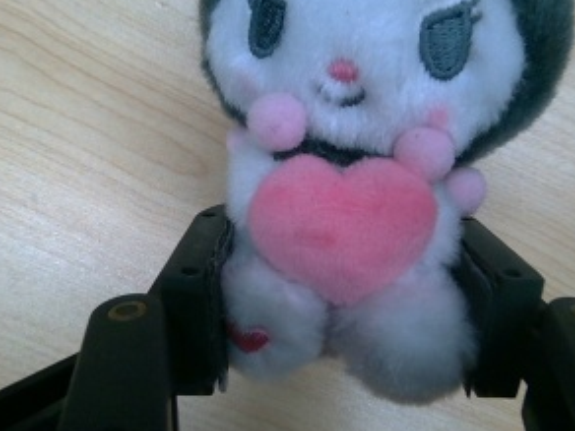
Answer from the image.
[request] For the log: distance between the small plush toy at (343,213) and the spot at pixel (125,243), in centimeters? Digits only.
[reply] 8.9
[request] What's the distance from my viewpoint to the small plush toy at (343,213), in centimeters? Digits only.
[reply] 7.1
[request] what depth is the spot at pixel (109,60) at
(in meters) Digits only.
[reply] 0.134
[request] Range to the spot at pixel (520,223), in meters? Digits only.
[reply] 0.138
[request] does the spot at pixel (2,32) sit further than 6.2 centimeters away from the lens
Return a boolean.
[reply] True
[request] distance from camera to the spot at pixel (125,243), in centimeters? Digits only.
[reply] 13.6
